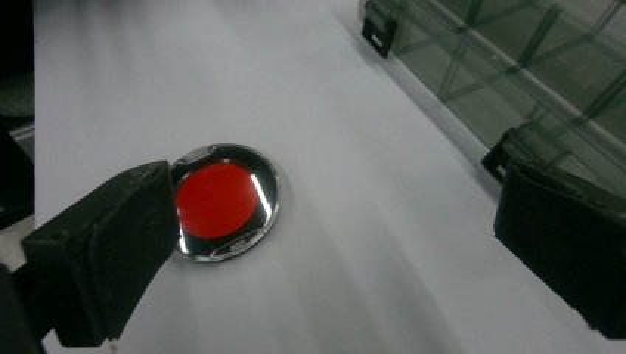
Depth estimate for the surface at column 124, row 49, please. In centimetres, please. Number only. 23.0
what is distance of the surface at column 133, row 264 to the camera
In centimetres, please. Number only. 6.7
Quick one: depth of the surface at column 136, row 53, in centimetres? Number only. 22.7
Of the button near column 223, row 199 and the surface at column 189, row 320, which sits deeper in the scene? button near column 223, row 199
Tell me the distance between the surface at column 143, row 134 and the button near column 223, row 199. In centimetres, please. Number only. 7.3
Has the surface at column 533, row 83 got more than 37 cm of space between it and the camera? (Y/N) N
